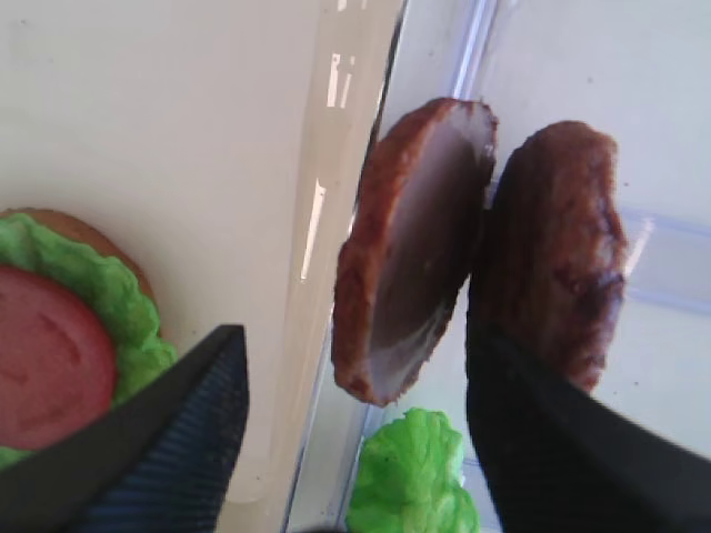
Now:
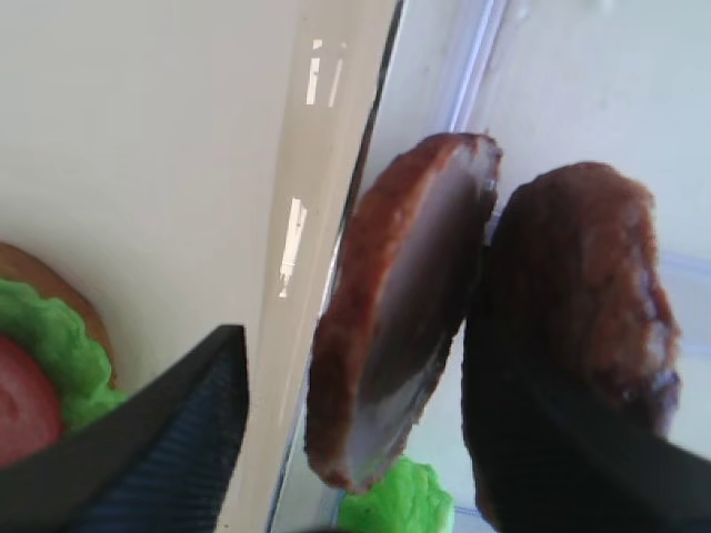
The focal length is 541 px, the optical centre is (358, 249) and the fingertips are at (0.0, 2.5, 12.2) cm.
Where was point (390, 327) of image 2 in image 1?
[400, 252]
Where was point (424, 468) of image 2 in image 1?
[436, 414]
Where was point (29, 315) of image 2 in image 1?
[90, 272]
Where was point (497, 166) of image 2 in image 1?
[494, 133]
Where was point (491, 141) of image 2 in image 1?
[486, 107]
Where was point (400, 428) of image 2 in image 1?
[412, 360]
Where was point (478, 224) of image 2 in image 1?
[478, 187]
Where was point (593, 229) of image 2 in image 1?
[563, 169]
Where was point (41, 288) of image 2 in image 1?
[100, 249]
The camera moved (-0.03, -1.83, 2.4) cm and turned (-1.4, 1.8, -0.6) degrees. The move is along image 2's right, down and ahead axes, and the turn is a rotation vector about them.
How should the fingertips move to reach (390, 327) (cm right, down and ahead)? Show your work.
Same point in image 1: (400, 252)
Lens distortion: small
Corrected for the turn = (400, 252) rotated by (1.4, -1.8, 0.6) degrees = (383, 239)
Disparity in y = 239 − 327 = -88 px
Pixels from centre = 239 − 249 = -10 px
Depth = (focal length × move down − pixels from centre × move ahead) / disparity = (541 × (-1.83) − (-10) × 2.4) / (-88) = (-990.03 − (-24)) / (-88) = -966.03 / (-88) = 11.0 cm
Right of the camera = (x − centre x) × depth / focal length = (390 − 358) × 11.0 / 541 = 0.7 cm
Down from the camera = (y − centre y) × depth / focal length = (327 − 249) × 11.0 / 541 = 1.6 cm
From the fingertips = (right, down, depth) − fingertips = (0.7, 1.6, 11.0) − (0.0, 2.5, 12.2) = (0.7, -0.9, -1.2) cm
Between the fingers? maybe
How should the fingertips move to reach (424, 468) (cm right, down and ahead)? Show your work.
Same point in image 1: (436, 414)
Lens distortion: small
Corrected for the turn = (436, 414) rotated by (1.4, -1.8, 0.6) degrees = (417, 400)
Disparity in y = 400 − 468 = -68 px
Pixels from centre = 400 − 249 = 151 px
Depth = (focal length × move down − pixels from centre × move ahead) / disparity = (541 × (-1.83) − 151 × 2.4) / (-68) = (-990.03 − 362.4) / (-68) = -1352.43 / (-68) = 19.9 cm
Right of the camera = (x − centre x) × depth / focal length = (424 − 358) × 19.9 / 541 = 2.4 cm
Down from the camera = (y − centre y) × depth / focal length = (468 − 249) × 19.9 / 541 = 8.1 cm
From the fingertips = (right, down, depth) − fingertips = (2.4, 8.1, 19.9) − (0.0, 2.5, 12.2) = (2.4, 5.6, 7.7) cm
Between the fingers? no
